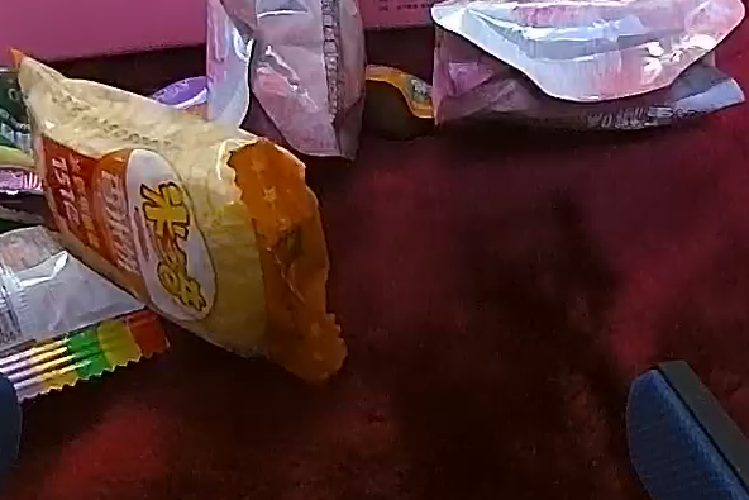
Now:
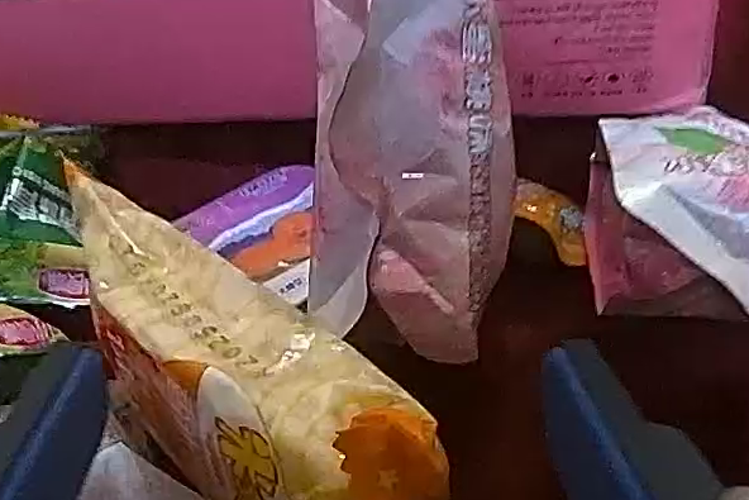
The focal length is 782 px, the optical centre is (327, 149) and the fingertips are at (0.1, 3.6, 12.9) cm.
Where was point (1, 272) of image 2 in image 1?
out of view
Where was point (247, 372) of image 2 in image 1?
[163, 147]
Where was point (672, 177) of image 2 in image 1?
[475, 4]
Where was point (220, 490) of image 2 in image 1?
[145, 265]
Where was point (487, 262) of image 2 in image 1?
[343, 86]
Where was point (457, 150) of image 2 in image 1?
out of view
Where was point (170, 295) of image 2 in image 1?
[101, 122]
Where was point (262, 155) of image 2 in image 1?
[169, 74]
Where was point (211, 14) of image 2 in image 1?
out of view
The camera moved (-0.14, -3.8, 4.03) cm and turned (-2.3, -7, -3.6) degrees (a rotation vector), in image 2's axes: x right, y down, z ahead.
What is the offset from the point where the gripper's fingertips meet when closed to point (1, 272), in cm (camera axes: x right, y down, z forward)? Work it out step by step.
Match in image 1: out of view, so can't triangulate
Depth by eye ≈ 18.0 cm
Right of the camera ≈ -8.1 cm
Down from the camera ≈ 3.0 cm
From the fingertips = (right, down, depth) - fingertips = (-8.1, 3.0, 18.0) - (0.1, 3.6, 12.9) = (-8.2, -0.6, 5.1) cm
Between the fingers? no
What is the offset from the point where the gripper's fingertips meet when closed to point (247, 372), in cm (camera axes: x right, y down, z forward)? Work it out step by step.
Match in image 1: (163, 147)
Lens distortion: small
Without the rotation = (163, 147) rotated by (2.3, 7, 3.6) degrees = (262, 109)
Disparity in y = 109 - 372 = -263 px
Pixels from centre = 109 - 149 = -40 px
Depth = (focal length · move down - pixels from centre · move ahead) / disparity = (782 · (-3.8) - (-40) · 4.03) / (-263) = (-2971.6 - (-161.2)) / (-263) = -2810.4 / (-263) = 10.7 cm
Right of the camera = (x - centre x) · depth / focal length = (247 - 327) · 10.7 / 782 = -1.1 cm
Down from the camera = (y - centre y) · depth / focal length = (372 - 149) · 10.7 / 782 = 3.1 cm
From the fingertips = (right, down, depth) - fingertips = (-1.1, 3.1, 10.7) - (0.1, 3.6, 12.9) = (-1.2, -0.5, -2.2) cm
Between the fingers? maybe
